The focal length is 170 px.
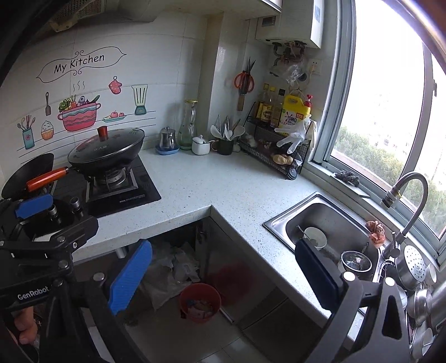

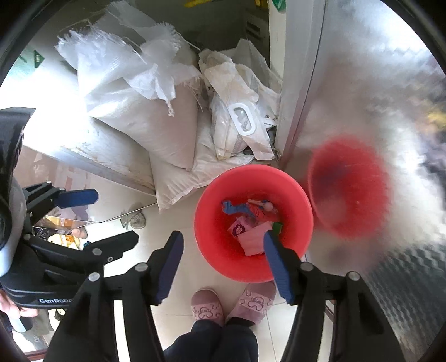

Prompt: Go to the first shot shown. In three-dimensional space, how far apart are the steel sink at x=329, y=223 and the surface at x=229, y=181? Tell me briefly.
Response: Estimated: 49.5 cm.

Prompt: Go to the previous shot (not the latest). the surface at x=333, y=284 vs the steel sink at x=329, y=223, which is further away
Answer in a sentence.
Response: That would be the steel sink at x=329, y=223.

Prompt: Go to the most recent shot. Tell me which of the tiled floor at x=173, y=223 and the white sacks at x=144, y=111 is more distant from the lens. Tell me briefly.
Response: Farther: the tiled floor

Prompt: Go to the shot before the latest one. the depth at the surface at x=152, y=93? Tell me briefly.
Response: About 71.4 cm from the camera.

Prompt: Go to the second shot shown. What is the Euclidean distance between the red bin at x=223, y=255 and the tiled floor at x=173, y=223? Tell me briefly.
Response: approx 29.5 cm

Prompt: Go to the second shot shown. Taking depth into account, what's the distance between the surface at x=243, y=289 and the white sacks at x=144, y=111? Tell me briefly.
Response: Close to 56.8 cm.

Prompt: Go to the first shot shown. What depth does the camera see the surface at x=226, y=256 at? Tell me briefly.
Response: About 59.2 cm.

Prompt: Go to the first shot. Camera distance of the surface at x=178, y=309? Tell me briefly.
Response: Around 87.1 cm.

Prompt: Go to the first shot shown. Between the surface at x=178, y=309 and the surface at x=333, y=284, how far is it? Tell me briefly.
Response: About 113.7 cm.

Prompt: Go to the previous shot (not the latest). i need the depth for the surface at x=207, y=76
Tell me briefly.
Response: Depth: 74.9 cm.

